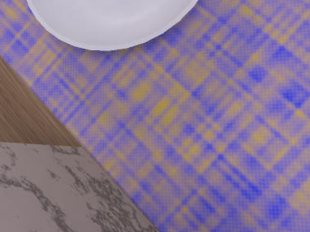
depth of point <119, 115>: 24.5 cm
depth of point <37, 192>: 72.7 cm
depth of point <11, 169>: 72.1 cm
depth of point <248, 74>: 22.9 cm
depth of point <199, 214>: 22.7 cm
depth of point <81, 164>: 104.3 cm
